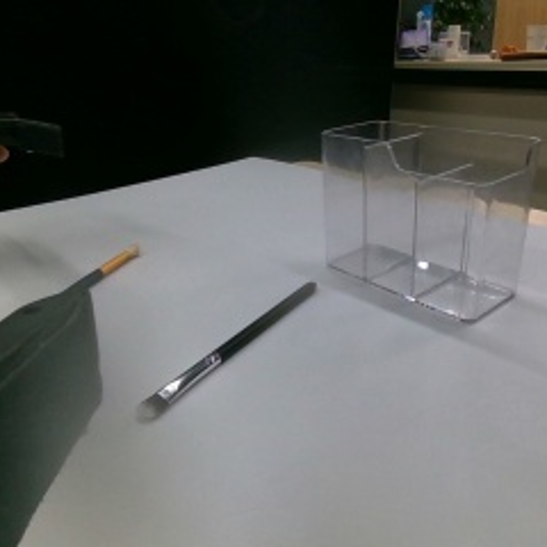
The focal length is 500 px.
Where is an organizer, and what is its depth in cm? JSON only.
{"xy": [427, 185], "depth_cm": 28.0}
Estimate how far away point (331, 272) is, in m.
0.37
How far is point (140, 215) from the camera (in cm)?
51.3
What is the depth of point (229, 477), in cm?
19.9
